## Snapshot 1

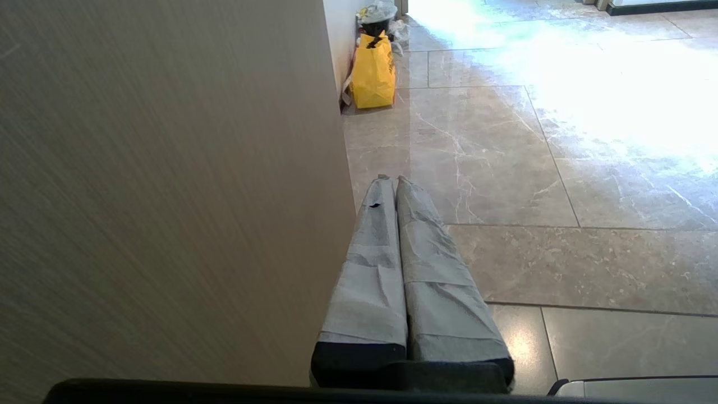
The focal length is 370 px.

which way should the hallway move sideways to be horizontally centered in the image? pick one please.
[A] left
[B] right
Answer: [A] left
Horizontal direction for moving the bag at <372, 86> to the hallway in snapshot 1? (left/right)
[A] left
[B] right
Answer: [B] right
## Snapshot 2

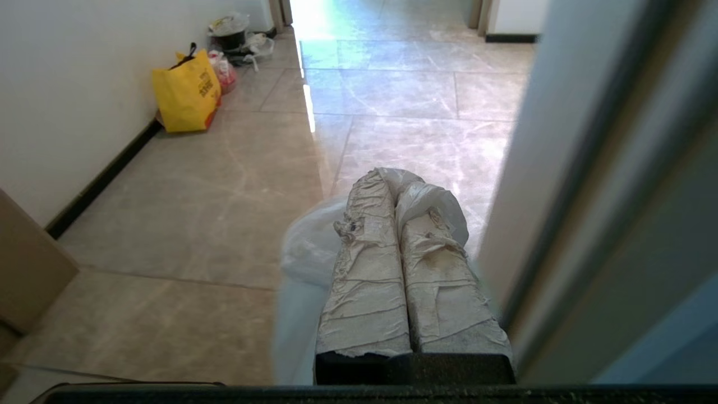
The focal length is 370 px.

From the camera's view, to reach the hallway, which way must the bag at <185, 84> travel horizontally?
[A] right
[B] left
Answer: [A] right
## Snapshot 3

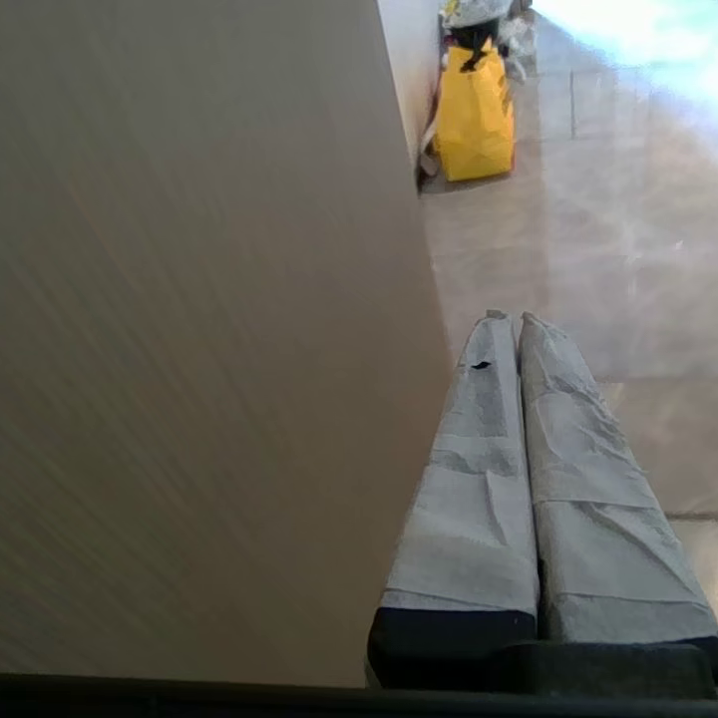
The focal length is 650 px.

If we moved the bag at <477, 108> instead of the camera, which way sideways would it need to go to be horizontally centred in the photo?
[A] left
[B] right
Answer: [A] left
